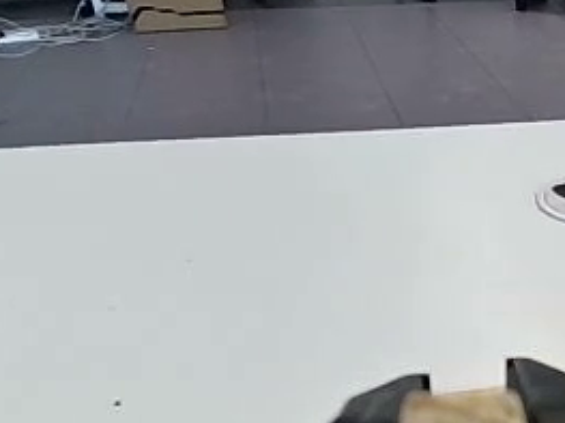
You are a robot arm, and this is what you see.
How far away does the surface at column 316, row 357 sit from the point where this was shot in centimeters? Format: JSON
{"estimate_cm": 25.3}
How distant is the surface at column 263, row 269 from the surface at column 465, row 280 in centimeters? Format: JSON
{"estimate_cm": 9.3}
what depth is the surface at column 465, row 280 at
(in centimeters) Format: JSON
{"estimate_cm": 28.7}
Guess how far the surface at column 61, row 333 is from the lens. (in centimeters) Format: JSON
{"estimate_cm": 28.7}
